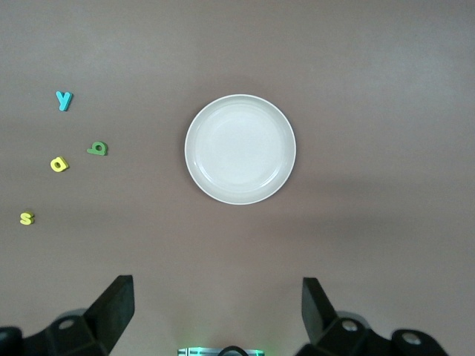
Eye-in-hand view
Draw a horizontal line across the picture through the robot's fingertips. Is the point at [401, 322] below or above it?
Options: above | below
below
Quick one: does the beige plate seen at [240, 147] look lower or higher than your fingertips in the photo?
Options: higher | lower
higher
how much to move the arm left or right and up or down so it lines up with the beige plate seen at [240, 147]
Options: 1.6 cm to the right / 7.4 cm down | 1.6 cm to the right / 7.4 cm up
1.6 cm to the right / 7.4 cm up
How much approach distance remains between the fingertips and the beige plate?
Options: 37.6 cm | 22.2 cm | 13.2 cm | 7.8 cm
37.6 cm
